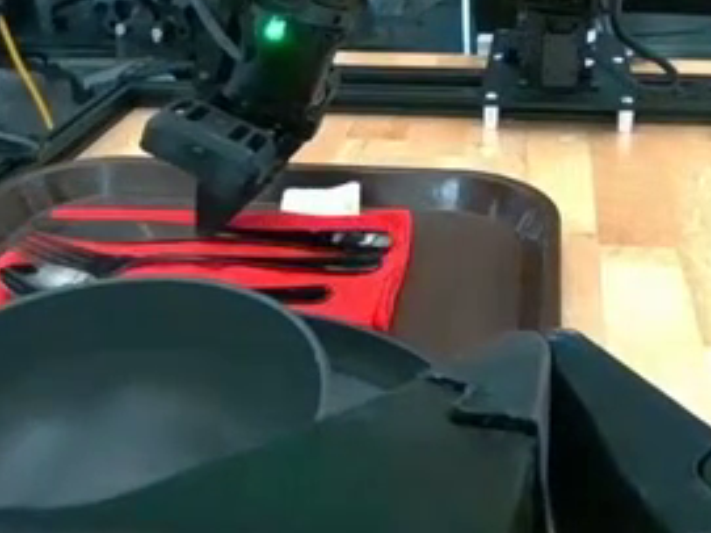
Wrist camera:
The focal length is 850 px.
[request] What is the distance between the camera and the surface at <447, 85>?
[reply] 28.5 inches
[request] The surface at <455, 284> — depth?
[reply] 18.4 inches
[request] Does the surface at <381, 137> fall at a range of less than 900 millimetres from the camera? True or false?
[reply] True
